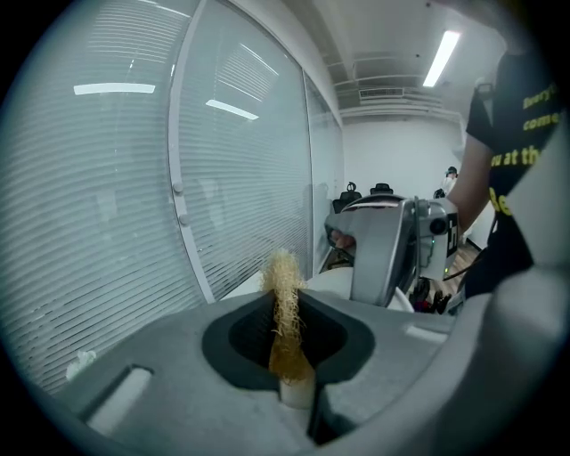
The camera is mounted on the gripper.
What's the camera-distance offset of the point at (379, 179) beyond the point at (301, 199) in inches? Format: JSON Answer: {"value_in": 54.5}
The point at (337, 320) and the point at (379, 179): distance in inches? Format: JSON Answer: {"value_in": 129.4}
What is the direct line distance between the point at (215, 208) and the point at (301, 199) in inches? Format: JSON Answer: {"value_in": 28.8}
please estimate depth for the point at (215, 208)
Answer in inches. Format: JSON Answer: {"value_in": 18.3}
The point at (190, 207) or the point at (255, 125): which one is farther away from the camera? Format: JSON Answer: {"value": "point at (255, 125)"}
How far does the camera sit from the point at (354, 126) in inches? Format: JSON Answer: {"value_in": 89.9}
How long would a straight line from the point at (354, 126) to the point at (255, 125) be in inches? Format: JSON Answer: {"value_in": 113.9}
The point at (337, 320) is how far from the camera in inches? Format: JSON Answer: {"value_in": 2.4}
